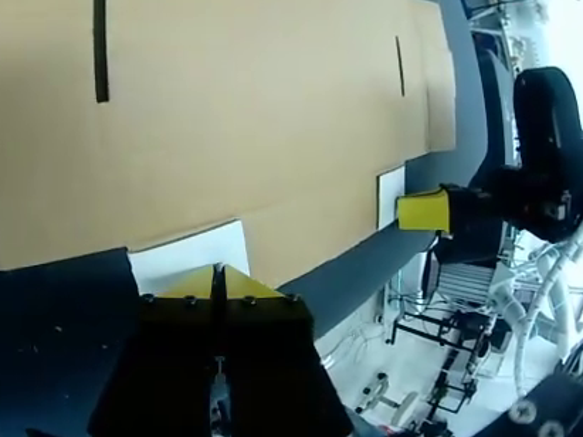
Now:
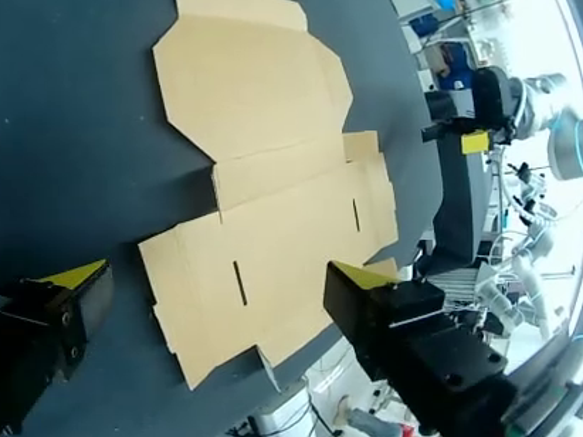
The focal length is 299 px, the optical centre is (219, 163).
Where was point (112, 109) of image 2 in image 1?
out of view
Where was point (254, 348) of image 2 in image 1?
[126, 265]
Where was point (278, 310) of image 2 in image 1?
[215, 169]
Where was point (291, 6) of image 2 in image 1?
out of view
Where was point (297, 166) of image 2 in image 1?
out of view
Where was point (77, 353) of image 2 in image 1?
on the gripper
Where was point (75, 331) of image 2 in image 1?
on the gripper
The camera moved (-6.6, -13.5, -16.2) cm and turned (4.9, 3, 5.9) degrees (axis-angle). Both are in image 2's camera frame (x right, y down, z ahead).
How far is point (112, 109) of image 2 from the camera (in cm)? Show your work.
Same point in image 1: out of view, so can't triangulate
Depth ≈ 21.1 cm
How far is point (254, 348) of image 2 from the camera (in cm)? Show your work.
Same point in image 1: (126, 265)
Lens distortion: too large to triangulate
Depth ≈ 24.9 cm
